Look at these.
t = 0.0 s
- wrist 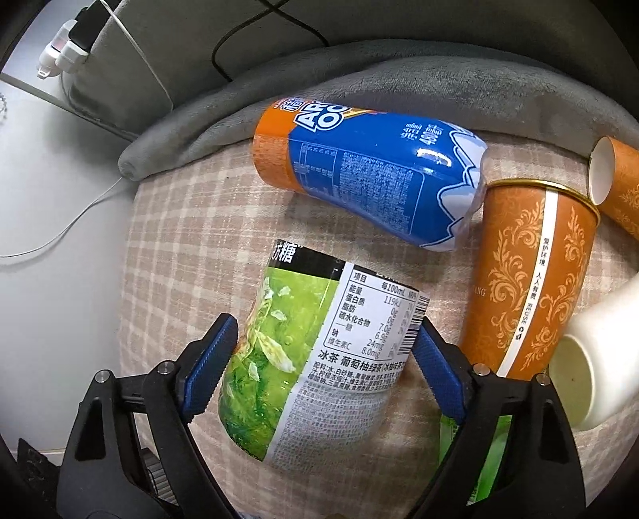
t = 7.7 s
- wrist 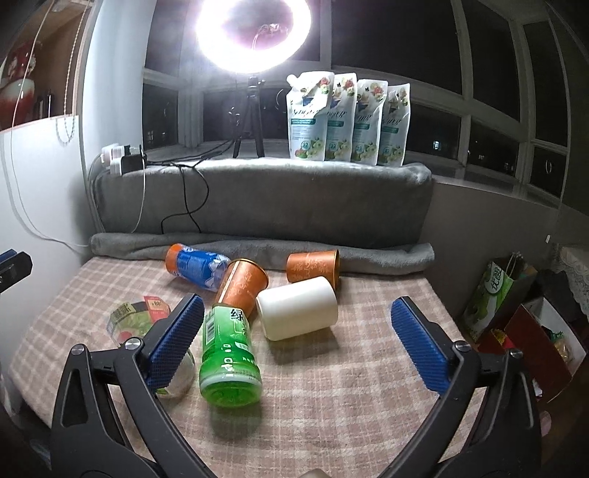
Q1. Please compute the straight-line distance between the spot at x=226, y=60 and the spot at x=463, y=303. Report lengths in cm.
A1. 94.3cm

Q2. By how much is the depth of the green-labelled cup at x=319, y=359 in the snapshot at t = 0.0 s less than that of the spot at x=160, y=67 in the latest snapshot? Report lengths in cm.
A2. 60.7cm

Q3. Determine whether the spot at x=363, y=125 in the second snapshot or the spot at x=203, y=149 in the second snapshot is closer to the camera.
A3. the spot at x=363, y=125 in the second snapshot

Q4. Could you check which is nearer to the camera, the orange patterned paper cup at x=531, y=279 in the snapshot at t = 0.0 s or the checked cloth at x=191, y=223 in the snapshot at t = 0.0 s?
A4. the orange patterned paper cup

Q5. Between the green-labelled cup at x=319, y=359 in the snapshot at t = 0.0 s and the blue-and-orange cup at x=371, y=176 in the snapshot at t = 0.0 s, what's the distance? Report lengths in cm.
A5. 7.6cm

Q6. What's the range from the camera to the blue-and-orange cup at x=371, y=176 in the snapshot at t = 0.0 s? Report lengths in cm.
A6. 10.2cm

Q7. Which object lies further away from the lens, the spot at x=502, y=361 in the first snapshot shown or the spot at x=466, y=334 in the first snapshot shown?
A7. the spot at x=466, y=334 in the first snapshot shown

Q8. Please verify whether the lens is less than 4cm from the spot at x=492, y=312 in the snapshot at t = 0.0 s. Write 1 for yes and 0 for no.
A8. 0

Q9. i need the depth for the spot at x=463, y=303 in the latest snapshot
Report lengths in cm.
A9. 55.0cm

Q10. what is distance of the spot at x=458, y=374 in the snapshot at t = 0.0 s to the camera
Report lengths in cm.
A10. 6.8cm

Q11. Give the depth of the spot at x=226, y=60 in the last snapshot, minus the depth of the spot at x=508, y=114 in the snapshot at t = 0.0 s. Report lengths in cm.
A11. 28.7cm

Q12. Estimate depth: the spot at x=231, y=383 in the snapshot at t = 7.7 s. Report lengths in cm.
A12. 16.7cm

